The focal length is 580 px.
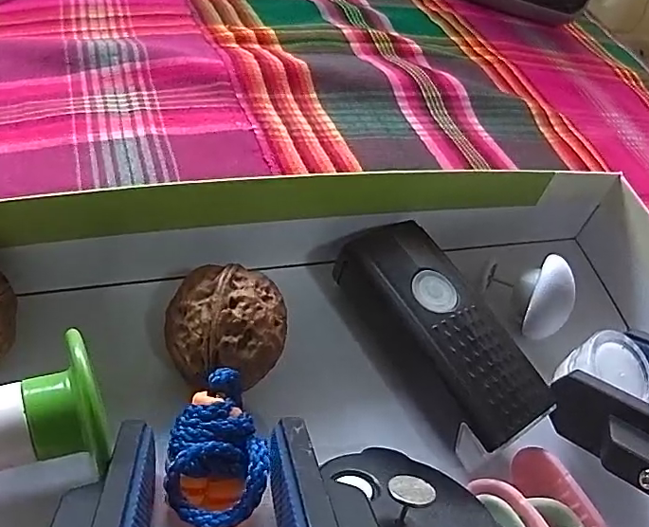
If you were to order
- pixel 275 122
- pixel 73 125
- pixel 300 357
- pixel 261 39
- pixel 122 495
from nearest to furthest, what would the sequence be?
pixel 122 495, pixel 300 357, pixel 73 125, pixel 275 122, pixel 261 39

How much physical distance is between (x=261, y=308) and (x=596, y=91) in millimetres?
295

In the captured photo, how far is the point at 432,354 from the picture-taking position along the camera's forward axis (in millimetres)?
136

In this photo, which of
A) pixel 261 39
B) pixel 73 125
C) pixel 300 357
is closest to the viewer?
pixel 300 357

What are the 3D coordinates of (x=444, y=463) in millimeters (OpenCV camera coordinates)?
(32, 50, 141)

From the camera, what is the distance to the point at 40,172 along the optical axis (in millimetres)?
169

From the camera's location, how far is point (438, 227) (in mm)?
176

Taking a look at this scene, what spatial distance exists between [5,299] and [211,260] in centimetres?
5.5

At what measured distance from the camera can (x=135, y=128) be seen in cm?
19.2

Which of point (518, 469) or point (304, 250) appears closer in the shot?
point (518, 469)

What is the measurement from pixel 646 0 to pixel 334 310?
65.2 cm

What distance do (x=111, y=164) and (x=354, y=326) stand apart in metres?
0.093

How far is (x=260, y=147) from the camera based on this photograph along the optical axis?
0.201 meters

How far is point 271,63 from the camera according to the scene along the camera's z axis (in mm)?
229

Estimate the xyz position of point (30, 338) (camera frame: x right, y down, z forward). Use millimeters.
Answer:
(-72, 19, 131)

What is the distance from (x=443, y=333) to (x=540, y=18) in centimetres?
32.4

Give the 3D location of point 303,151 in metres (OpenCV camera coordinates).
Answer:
(-0.007, -0.040, 0.205)

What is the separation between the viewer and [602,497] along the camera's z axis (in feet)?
0.480

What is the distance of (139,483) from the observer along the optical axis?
0.091m

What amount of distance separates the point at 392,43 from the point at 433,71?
2.9cm

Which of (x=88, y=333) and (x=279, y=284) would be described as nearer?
(x=88, y=333)

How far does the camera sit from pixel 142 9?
0.824 ft

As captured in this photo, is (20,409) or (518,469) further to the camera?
(518,469)
